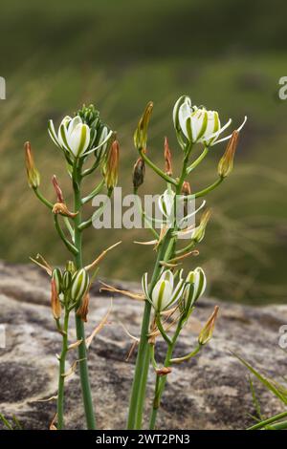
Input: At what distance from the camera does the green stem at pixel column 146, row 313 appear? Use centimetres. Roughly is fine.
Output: 64 centimetres
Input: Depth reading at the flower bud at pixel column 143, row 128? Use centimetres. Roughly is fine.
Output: 63 centimetres
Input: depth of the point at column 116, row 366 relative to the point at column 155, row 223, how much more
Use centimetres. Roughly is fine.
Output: 22 centimetres
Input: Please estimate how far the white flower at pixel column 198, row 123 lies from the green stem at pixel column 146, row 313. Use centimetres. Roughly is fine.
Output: 9 centimetres
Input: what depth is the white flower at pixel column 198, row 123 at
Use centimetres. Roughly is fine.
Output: 62 centimetres
